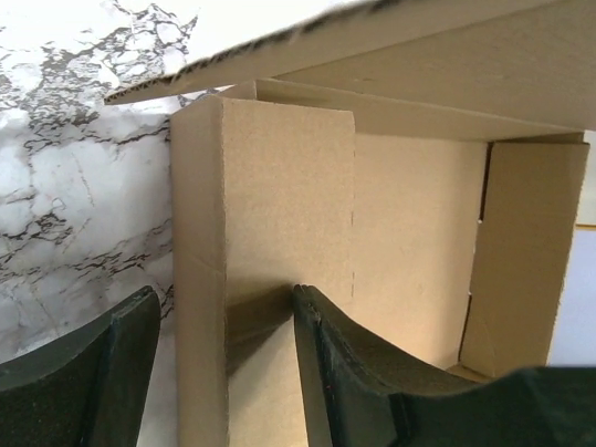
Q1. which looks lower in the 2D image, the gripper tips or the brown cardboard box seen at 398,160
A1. The gripper tips are lower in the 2D image.

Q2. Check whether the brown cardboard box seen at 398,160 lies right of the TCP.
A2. yes

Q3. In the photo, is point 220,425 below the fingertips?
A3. Yes.

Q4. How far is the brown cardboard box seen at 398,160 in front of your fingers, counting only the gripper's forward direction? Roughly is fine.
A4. 13 cm from the fingertips.

